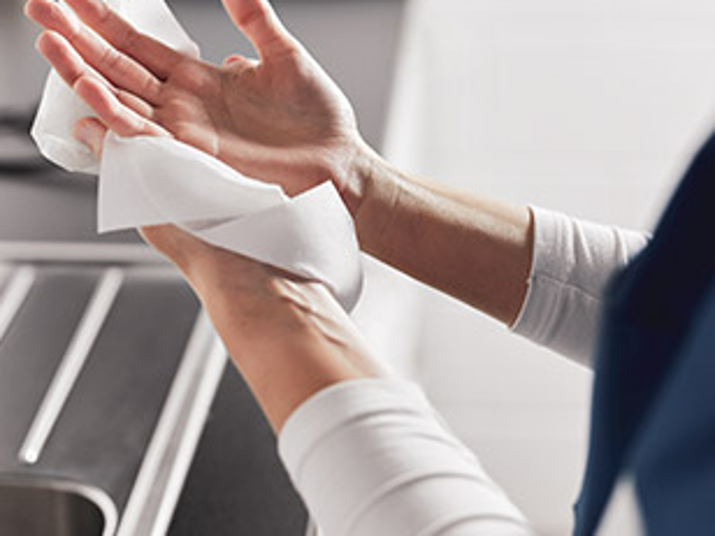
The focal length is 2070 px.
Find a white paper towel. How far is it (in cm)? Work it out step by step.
Position in the image: (198, 175)
Edges: (52, 73), (356, 300)
Apparent span = sqrt((356 - 52)^2 + (300 - 73)^2) = 379 px
Actual span: about 19.0 cm
Distance = focal length * actual span / apparent span = 2070 * 19.0 / 379 = 103.8 cm
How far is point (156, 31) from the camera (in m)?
1.160
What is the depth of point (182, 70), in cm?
114.8
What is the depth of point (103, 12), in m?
1.145
